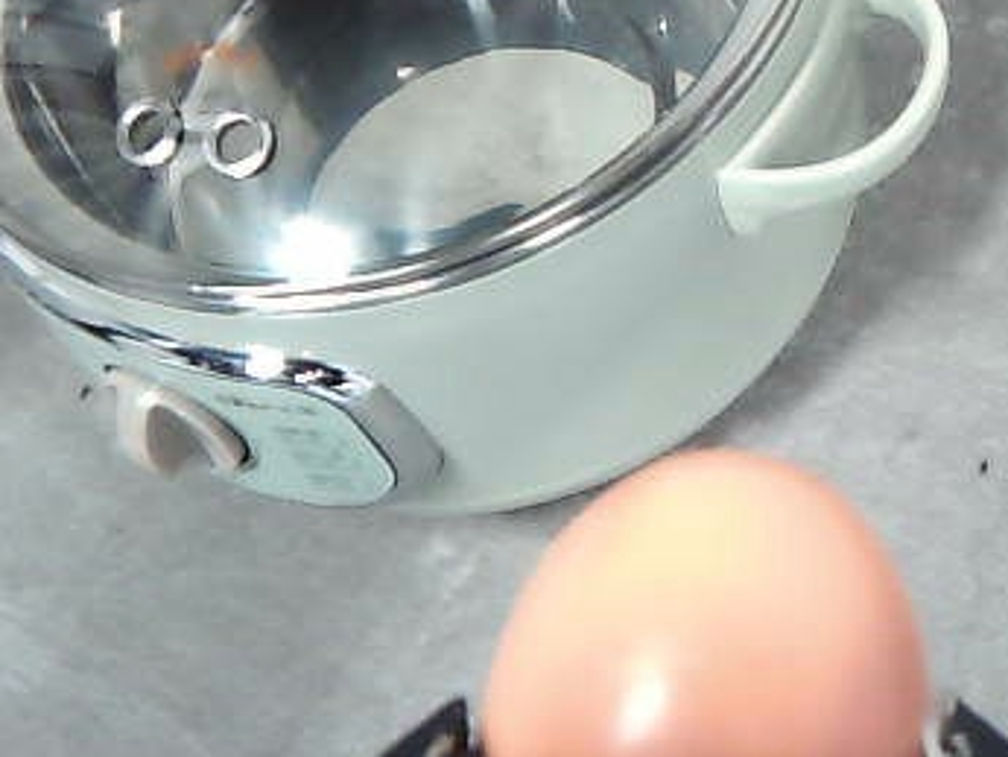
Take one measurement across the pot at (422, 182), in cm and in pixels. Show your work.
True span: about 22.7 cm
Edges: (8, 237), (948, 49)
Apparent span = sqrt((948 - 8)^2 + (237 - 49)^2) = 959 px
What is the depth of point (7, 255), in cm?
32.9
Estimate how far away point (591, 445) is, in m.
0.358
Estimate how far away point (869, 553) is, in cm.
12.0
